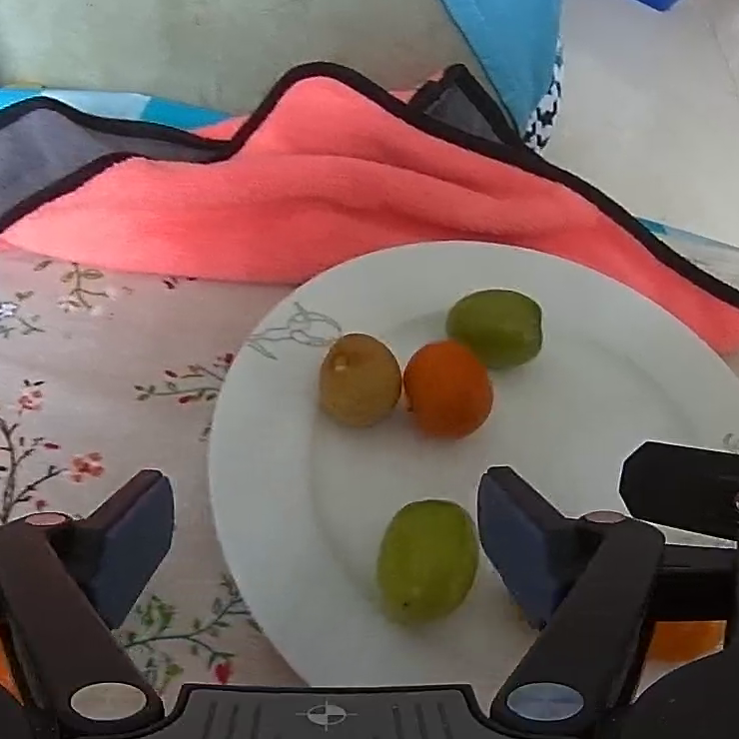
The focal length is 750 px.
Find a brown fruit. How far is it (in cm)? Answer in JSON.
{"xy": [361, 381], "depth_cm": 23.1}
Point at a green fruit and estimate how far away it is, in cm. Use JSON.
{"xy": [425, 561], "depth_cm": 18.8}
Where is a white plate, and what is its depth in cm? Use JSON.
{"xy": [628, 374], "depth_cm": 27.3}
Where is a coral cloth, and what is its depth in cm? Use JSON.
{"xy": [329, 205], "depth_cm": 29.2}
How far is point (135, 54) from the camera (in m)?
0.377
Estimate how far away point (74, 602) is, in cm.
8.1
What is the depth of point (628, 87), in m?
1.215
